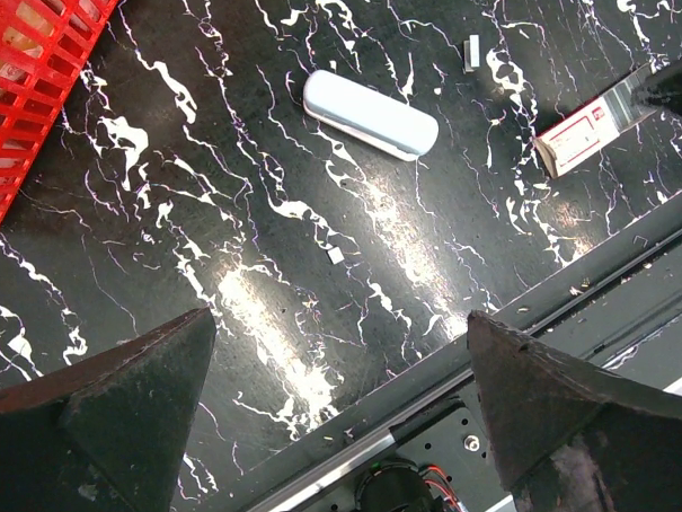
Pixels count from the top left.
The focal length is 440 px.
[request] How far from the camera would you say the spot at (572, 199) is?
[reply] Its depth is about 15.7 inches.
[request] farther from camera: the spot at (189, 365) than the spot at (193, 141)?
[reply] no
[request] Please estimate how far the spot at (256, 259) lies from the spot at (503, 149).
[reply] It's about 9.2 inches.
